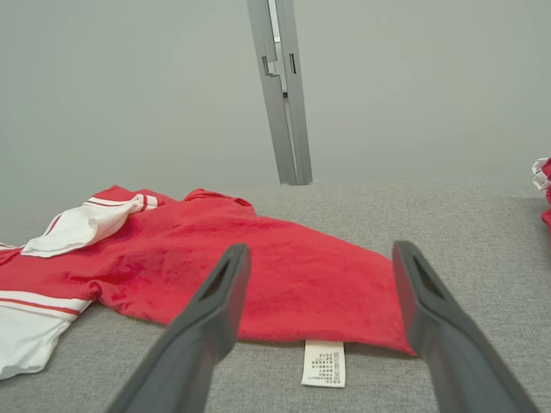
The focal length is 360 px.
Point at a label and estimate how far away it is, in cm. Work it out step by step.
Location: (323, 362)
Edges: (323, 386), (325, 341)
Size in pixels = √((325 − 323)² + (386 − 341)²) = 45 px
Real size ≈ 2.8 cm
Depth = focal length × real size ÷ size in pixels = 360 × 2.8 ÷ 45 = 22.4 cm
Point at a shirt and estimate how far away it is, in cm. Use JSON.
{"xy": [279, 269], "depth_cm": 26.3}
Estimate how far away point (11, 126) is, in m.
0.805
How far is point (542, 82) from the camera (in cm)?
62.9
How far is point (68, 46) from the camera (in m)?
0.699
